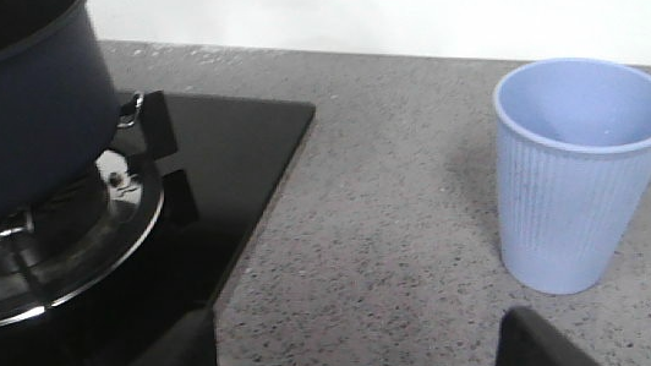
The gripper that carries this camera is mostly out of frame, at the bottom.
Teleop check — nudging the hand 50 centimetres forward, would it still be short of the pale blue ribbed cup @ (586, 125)? Answer in JSON. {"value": false}
Left or right: which way must the jaws travel to line up with the pale blue ribbed cup? Answer in JSON. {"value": "right"}
